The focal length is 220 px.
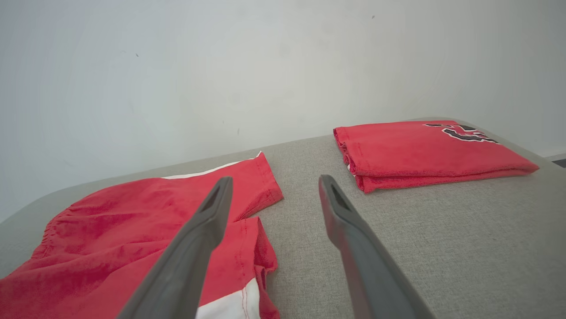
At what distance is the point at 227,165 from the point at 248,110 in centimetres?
26.6

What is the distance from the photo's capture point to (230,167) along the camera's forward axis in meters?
0.38

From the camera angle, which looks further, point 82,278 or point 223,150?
point 223,150

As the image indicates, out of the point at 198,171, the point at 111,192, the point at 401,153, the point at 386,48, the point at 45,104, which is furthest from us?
the point at 45,104

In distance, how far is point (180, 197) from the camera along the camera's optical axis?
30.7cm

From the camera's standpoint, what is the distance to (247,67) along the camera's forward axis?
548 millimetres

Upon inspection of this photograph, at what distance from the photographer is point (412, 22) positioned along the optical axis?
19.27 inches

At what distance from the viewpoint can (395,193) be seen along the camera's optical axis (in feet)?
0.86

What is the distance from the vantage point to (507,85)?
54.3 centimetres

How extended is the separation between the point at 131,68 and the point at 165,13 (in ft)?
0.55

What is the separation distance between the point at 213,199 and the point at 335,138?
0.34 m

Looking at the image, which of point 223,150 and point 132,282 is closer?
point 132,282

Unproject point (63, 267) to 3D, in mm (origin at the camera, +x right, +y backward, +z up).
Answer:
(-220, -209, -92)

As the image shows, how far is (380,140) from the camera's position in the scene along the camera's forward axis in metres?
0.32

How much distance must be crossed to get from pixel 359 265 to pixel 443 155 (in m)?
0.28

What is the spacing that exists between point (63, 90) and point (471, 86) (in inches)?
43.26

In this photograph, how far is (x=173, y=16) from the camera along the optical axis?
498mm

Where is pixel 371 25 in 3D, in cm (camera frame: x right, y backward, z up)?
(20.5, -49.6, 34.7)

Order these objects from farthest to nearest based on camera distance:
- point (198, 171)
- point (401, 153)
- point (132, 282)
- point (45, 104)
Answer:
1. point (45, 104)
2. point (198, 171)
3. point (401, 153)
4. point (132, 282)

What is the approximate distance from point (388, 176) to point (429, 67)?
44.7 centimetres

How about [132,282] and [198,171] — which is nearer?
[132,282]

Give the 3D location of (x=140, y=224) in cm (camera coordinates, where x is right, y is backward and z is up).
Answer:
(-18.6, -28.3, -6.4)

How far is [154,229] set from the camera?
0.27 metres
